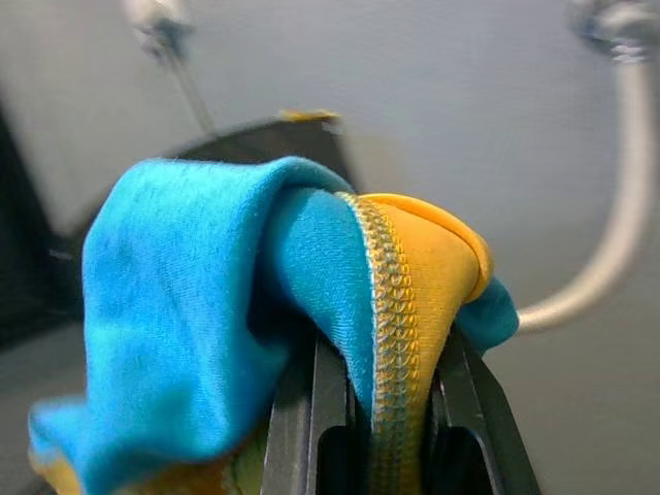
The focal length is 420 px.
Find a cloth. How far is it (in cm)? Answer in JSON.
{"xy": [207, 257], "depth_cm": 7.7}
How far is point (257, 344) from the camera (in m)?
0.076
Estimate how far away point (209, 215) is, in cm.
8.1
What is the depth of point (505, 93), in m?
0.489
